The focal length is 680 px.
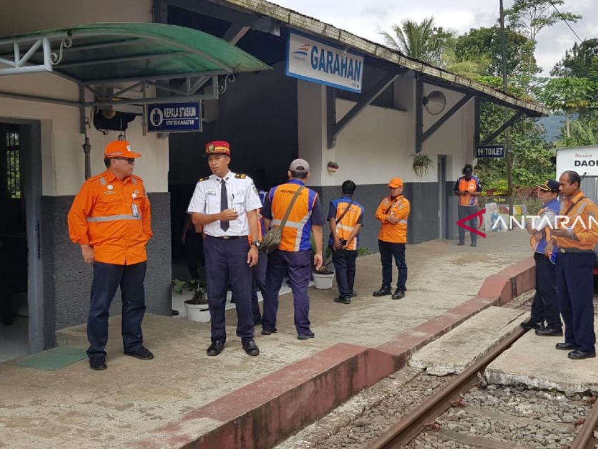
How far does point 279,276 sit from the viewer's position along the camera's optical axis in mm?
6941

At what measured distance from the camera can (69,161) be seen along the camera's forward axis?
687cm

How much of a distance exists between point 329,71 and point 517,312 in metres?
4.23

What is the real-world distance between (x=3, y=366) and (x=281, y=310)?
3.81 m

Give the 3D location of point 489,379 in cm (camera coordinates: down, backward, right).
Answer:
(152, -667, 187)

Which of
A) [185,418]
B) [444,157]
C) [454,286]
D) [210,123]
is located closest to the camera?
[185,418]

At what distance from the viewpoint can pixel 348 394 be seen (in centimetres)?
610

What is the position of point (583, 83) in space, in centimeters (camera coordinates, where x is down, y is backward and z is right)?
(-675, -3265, 1369)

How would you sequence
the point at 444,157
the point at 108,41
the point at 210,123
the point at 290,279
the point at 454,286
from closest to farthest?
the point at 108,41, the point at 290,279, the point at 454,286, the point at 210,123, the point at 444,157

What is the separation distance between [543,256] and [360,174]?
6.20 metres

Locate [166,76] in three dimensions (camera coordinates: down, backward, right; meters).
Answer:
(-1.42, -6.61, -1.28)

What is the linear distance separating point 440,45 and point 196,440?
34.5 m

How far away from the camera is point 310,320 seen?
8358 millimetres

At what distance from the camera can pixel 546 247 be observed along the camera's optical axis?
24.7ft

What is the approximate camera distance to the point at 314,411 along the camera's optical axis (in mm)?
5534

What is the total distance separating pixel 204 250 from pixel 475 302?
4.98 m

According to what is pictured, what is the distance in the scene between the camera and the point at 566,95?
32.8 m

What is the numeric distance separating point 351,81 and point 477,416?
18.9 ft

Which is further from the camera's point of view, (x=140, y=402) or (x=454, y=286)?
(x=454, y=286)

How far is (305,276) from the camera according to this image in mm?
6832

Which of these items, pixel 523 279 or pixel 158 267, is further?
pixel 523 279

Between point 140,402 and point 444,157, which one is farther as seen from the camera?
point 444,157

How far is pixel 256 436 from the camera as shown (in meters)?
4.80
